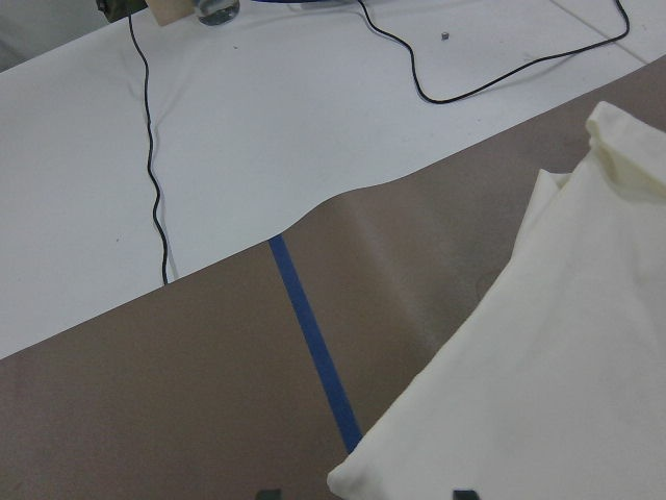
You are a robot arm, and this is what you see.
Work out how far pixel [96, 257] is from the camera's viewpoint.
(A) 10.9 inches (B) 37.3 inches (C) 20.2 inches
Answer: C
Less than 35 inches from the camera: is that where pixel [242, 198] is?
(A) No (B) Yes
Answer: B
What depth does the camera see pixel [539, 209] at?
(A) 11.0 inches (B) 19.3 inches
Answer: A
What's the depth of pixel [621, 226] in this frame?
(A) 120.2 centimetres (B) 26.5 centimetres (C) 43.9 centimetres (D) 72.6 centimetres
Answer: B
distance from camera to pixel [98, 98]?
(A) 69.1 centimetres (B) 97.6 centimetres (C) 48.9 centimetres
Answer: A
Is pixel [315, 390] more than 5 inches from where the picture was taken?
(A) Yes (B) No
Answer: A
